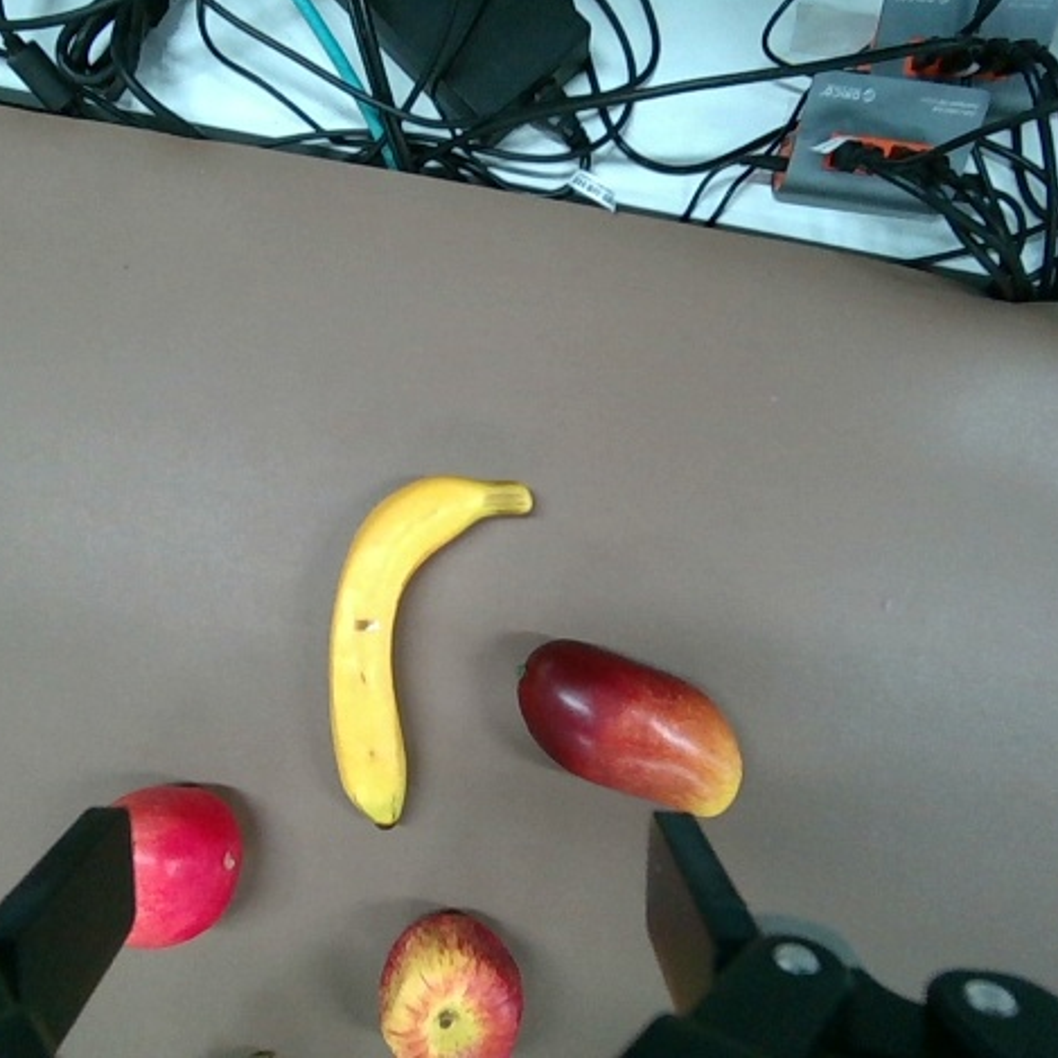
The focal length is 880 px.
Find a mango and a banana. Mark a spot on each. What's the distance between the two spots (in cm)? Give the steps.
Mango: pixel (630, 725), depth ≈ 41.9 cm
Banana: pixel (380, 641), depth ≈ 44.7 cm
Gap in the image plane ≈ 12.7 cm
Depth gap = 44.7 - 41.9 = 2.8 cm
Distance = sqrt(gap in the image plane^2 + depth gap^2) = sqrt(12.7^2 + 2.8^2) = 13.0 cm
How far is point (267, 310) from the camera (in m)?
0.497
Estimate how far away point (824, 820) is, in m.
0.468
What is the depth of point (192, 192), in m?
0.504
